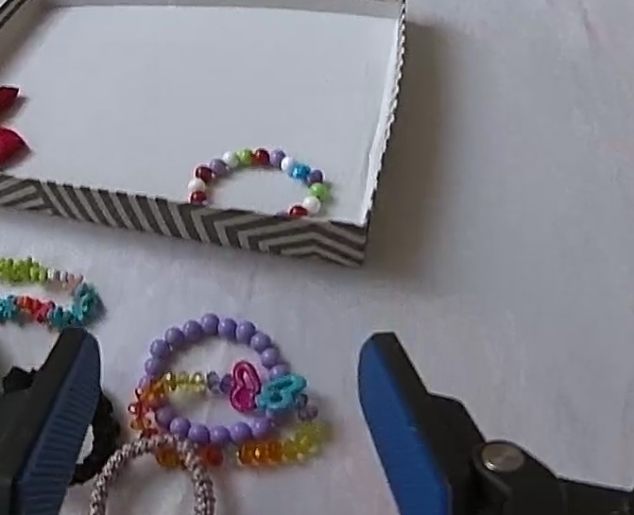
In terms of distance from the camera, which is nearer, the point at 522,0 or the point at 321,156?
the point at 321,156

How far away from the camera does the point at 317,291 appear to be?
0.287m

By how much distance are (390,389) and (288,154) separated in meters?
0.248

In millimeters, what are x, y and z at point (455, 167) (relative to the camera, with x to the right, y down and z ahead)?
(81, -50, 327)

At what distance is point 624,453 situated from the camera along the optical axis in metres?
0.234

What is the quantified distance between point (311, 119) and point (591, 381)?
0.732 feet

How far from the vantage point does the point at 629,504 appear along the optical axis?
0.252 ft

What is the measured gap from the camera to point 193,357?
0.268 meters

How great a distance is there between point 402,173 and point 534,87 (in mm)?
126

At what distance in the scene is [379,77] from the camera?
371 mm

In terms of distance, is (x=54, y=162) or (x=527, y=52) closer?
(x=54, y=162)

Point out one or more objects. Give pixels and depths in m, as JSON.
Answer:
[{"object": "striped tray", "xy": [146, 214], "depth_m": 0.287}]

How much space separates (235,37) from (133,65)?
79mm

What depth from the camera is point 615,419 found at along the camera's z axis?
243mm

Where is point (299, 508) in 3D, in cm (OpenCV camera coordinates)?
(-0.4, 10.6, 22.9)

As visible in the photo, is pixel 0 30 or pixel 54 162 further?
pixel 0 30

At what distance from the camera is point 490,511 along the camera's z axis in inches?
3.05

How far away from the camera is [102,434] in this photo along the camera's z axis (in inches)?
9.38
